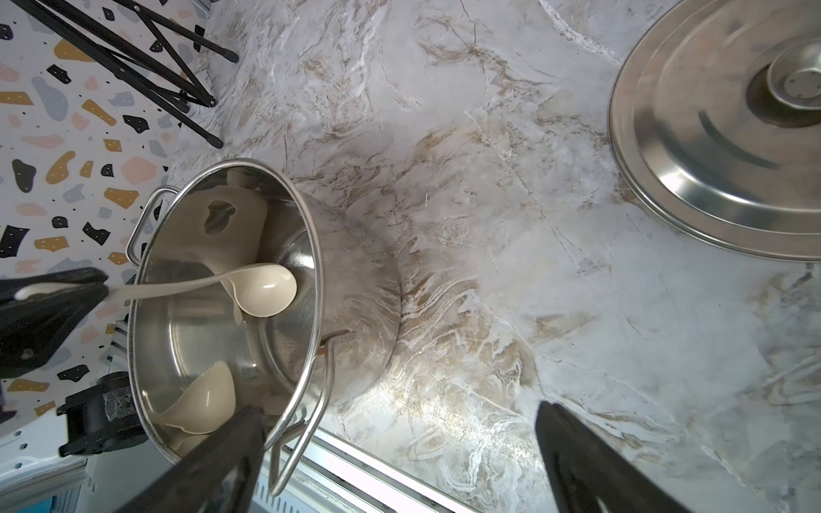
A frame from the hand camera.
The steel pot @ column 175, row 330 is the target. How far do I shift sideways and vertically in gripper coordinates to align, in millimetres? You'd move 290 millimetres left and 152 millimetres down.
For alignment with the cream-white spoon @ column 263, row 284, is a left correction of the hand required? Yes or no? Yes.
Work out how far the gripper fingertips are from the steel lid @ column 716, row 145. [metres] About 0.349 metres.
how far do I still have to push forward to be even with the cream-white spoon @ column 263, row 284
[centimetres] 28.8 centimetres ahead.
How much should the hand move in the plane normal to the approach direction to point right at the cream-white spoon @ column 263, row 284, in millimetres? You'd move 205 millimetres left and 131 millimetres down.
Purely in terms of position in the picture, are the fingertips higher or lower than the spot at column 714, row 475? In the picture, the fingertips appear higher than the spot at column 714, row 475.
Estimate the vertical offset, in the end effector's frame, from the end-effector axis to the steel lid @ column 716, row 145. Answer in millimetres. It's 56 millimetres up in the gripper's frame.
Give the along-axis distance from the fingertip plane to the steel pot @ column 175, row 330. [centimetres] 21.8 centimetres.
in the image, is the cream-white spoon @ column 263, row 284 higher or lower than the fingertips The cream-white spoon @ column 263, row 284 is higher in the image.
